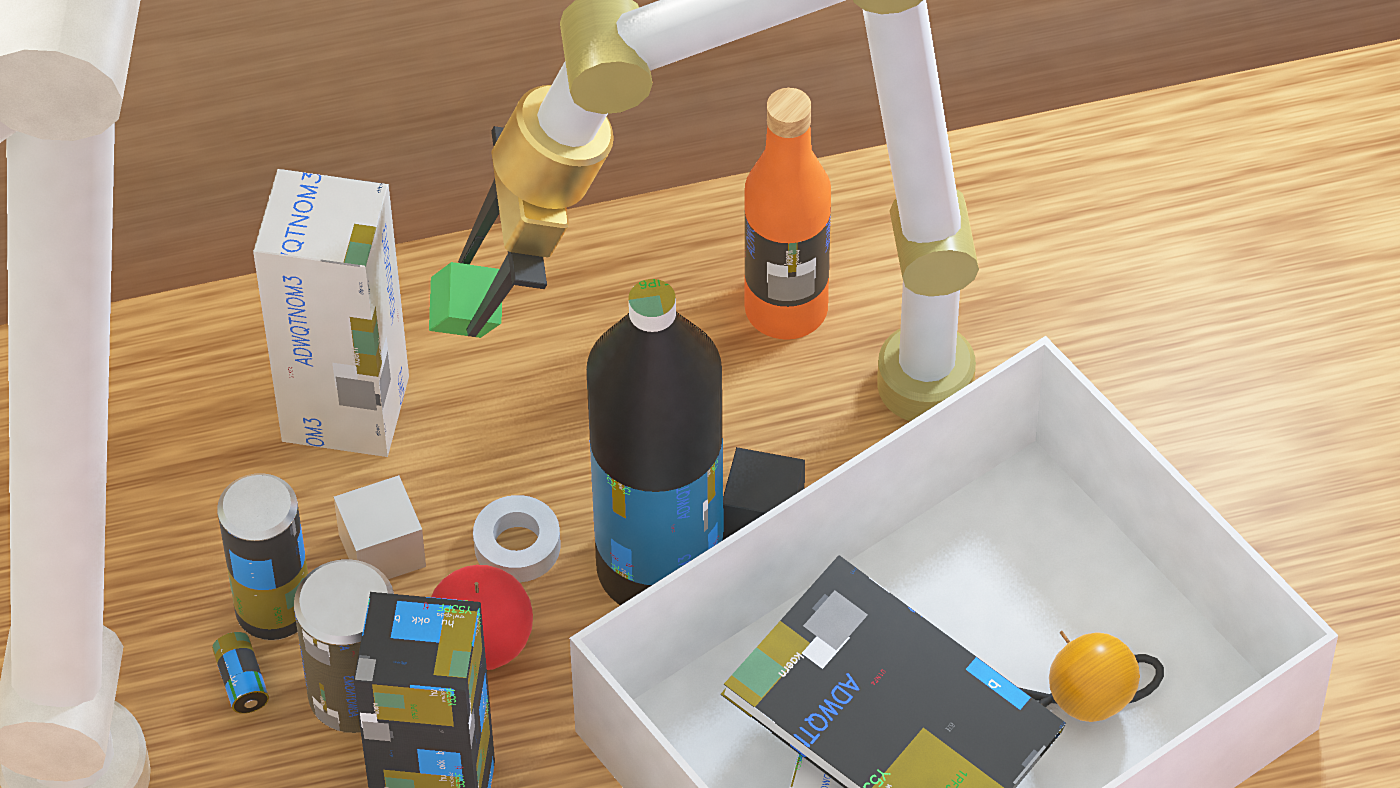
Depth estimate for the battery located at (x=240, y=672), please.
3.02 metres.

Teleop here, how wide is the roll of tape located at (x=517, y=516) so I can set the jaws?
0.06 metres.

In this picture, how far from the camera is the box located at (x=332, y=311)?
3.02 metres.

